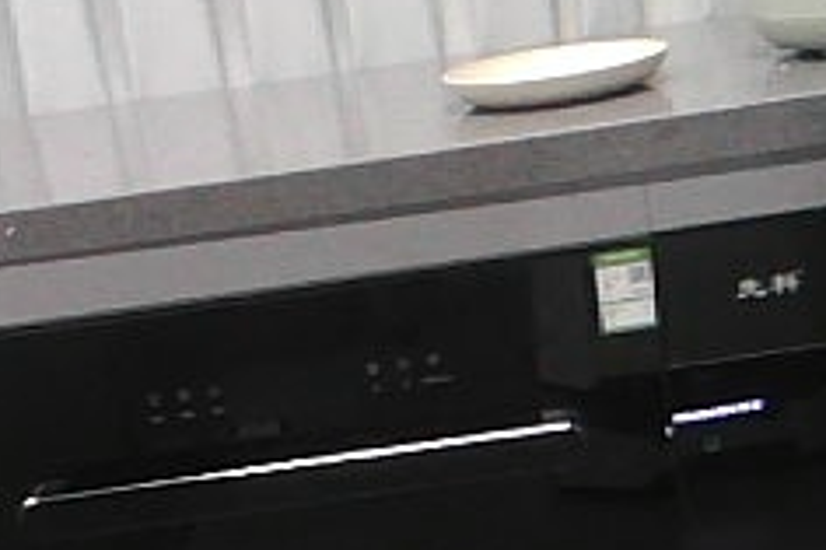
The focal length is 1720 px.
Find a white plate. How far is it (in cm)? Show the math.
Position in the image: (537, 82)
Opposite edges: (454, 89), (659, 60)
Apparent size = √((659 − 454)² + (89 − 60)²) = 207 px
True size ≈ 16.9 cm
Depth = focal length × true size / apparent size = 1720 × 16.9 / 207 = 140.4 cm
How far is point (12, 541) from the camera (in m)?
1.385
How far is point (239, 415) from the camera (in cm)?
136.4
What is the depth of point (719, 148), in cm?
129.6
